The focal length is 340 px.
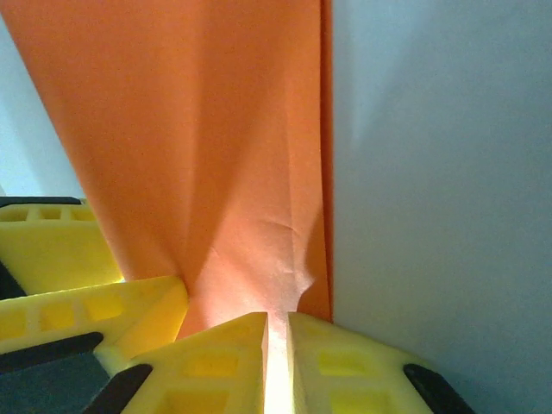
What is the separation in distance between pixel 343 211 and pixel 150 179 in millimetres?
66

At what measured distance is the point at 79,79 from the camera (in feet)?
0.325

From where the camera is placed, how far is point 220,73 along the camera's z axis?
2.79 inches

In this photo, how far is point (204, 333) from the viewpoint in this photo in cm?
7.7

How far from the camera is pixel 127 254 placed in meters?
0.130

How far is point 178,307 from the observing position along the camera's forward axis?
11.6 centimetres

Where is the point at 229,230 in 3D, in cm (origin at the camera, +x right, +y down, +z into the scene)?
(-1.2, 0.7, 9.4)

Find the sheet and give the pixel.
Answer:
(198,129)

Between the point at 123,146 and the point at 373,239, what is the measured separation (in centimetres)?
8.0

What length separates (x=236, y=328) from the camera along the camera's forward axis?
8.0cm

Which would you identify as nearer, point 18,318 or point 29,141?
point 18,318

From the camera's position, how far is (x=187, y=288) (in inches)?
4.74

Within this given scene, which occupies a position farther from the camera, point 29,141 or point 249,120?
point 29,141

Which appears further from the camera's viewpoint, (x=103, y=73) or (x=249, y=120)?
(x=103, y=73)

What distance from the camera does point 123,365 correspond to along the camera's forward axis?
0.299 feet

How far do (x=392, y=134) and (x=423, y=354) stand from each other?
4.5cm

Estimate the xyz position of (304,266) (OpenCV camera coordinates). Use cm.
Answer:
(0.7, 1.4, 8.0)

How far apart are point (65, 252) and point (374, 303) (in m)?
0.125
